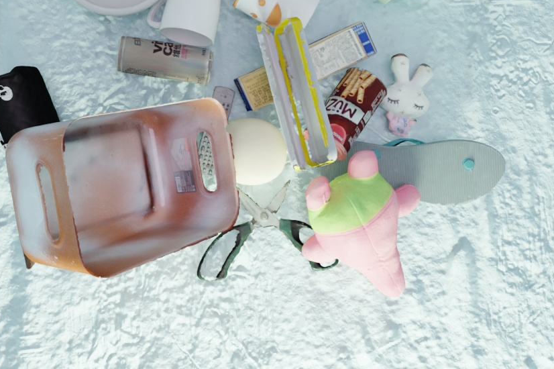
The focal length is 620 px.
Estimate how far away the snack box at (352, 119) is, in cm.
89.5
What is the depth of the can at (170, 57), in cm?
89.8
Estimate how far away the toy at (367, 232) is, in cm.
88.7
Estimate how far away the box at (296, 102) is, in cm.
84.1
